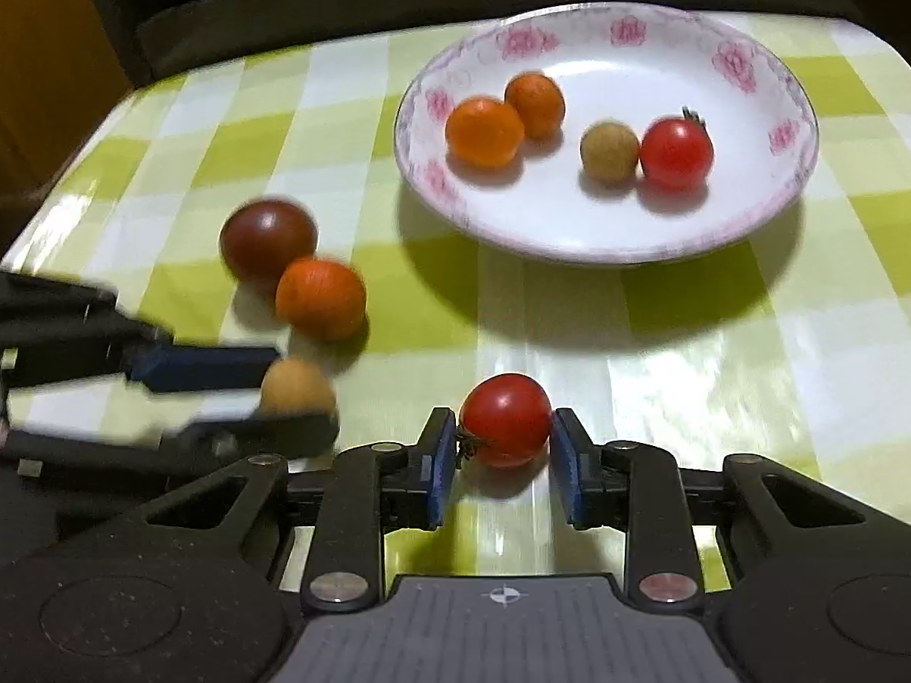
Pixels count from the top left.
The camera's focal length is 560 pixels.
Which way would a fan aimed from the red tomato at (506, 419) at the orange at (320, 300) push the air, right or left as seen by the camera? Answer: left
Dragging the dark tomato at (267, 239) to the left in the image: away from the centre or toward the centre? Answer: away from the centre
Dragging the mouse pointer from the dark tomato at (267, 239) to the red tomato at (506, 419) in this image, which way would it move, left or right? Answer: right
